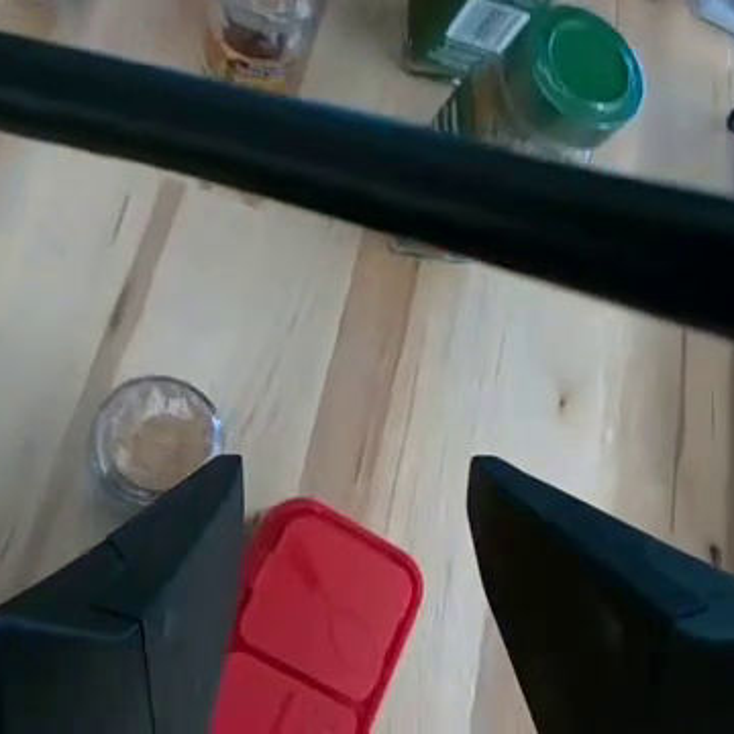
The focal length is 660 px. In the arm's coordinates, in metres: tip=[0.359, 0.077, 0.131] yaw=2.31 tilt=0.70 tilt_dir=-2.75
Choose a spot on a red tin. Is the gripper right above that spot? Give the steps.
Red tin: at (312, 614)
Going straight down, the gripper lands at: (363, 482)
Offset right in the image ≈ 0.011 m, after correcting for the viewing angle (in raw pixels, the point is left of the landing spot)
Offset up in the image ≈ -0.025 m
Image right, in the arm's axes = (cos(yaw), sin(yaw)) = (cos(2.31), sin(2.31)) = (-0.674, 0.739)
Image up, in the arm's axes = (-sin(yaw), cos(yaw)) = (-0.739, -0.674)
Move = offset right × image right + offset up × image up = 0.011 × (-0.674, 0.739) + (-0.025) × (-0.739, -0.674) = (0.011, 0.025) m
New position = tip + move = (0.359, 0.077) + (0.011, 0.025) = (0.370, 0.102) m
Distance to move = √(0.011² + 0.025²) = 0.027 m
Lined up (within 0.02 m)? 0.027 ≥ 0.02, so no
